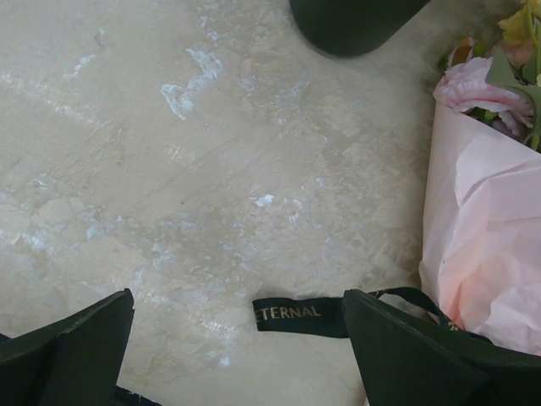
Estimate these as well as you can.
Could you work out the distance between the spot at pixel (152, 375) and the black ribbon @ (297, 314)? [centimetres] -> About 14.1 centimetres.
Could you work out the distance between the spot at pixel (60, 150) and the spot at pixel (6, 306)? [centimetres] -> About 14.0 centimetres.
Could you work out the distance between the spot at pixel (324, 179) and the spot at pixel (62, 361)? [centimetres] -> About 27.2 centimetres.
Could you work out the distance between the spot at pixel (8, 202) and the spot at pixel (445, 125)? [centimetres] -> About 36.1 centimetres.
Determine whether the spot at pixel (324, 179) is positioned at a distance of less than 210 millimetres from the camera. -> No.
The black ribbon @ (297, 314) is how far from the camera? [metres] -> About 0.314 metres.
